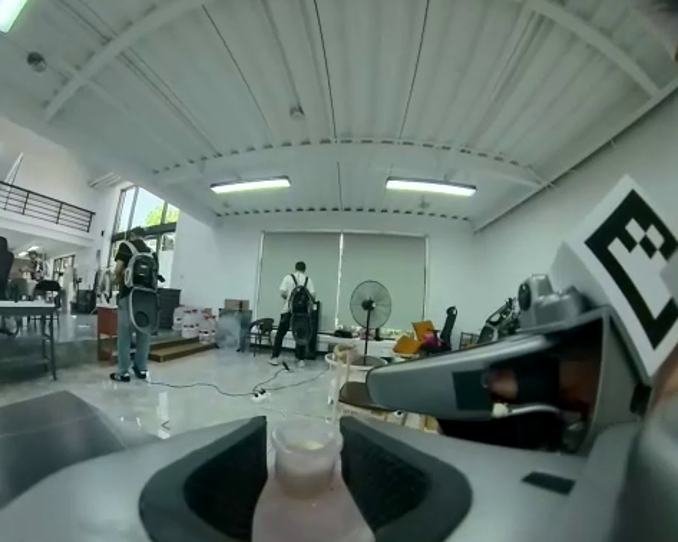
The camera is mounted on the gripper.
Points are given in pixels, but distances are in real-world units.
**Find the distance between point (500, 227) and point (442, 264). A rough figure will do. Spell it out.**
one hundred thirty-eight centimetres

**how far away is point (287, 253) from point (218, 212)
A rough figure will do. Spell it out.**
one hundred eighty-nine centimetres

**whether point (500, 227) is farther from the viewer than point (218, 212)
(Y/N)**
N

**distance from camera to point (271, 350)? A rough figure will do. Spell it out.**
four hundred eighteen centimetres

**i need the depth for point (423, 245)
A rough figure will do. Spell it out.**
four hundred sixty-nine centimetres

